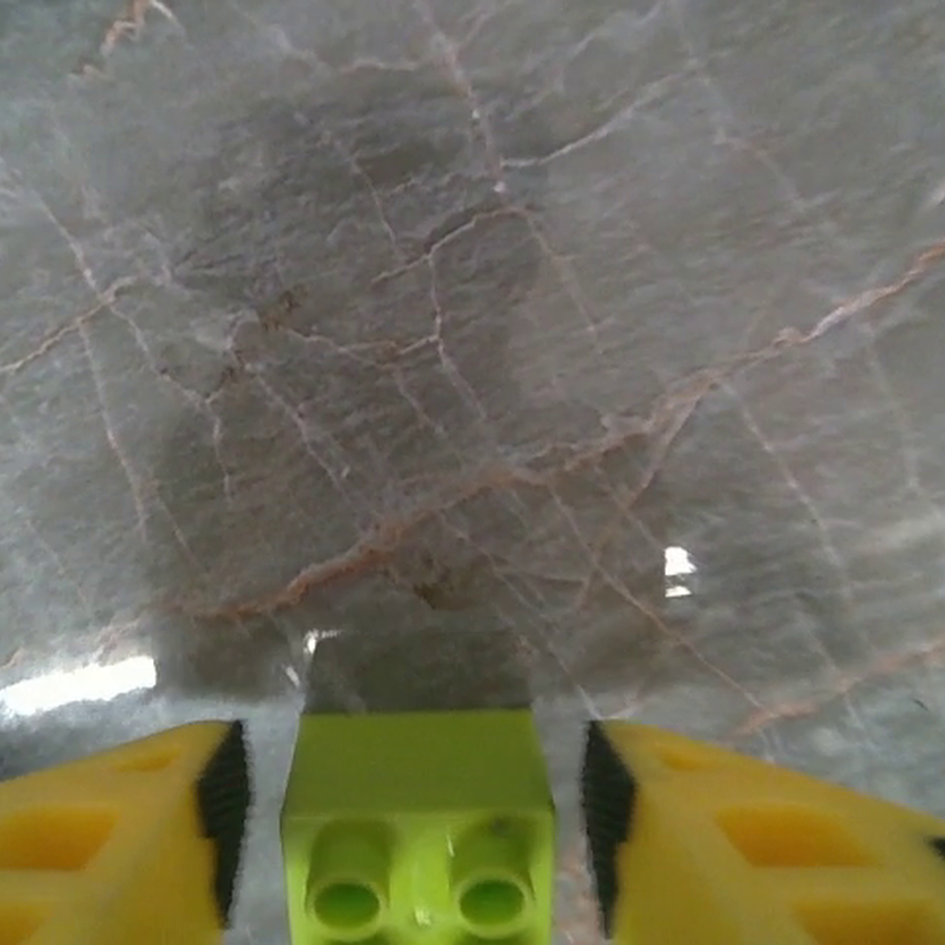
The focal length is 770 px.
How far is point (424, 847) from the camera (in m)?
0.09
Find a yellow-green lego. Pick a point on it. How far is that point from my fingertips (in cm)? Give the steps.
Where the fingertips would meet: pixel (416, 755), depth ≈ 9.3 cm
Yellow-green lego: pixel (416, 812), depth ≈ 8.7 cm
Ahead = object depth - fingertip depth = 8.7 - 9.3 = -0.6 cm
Right of the fingertips ≈ 0.0 cm
Down from the fingertips ≈ 0.4 cm
Distance = √(ahead² + right² + down²) = √((-0.6)² + 0.0² + 0.4²) = 0.7 cm
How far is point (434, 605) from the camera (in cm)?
9.9
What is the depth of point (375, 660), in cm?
10.2
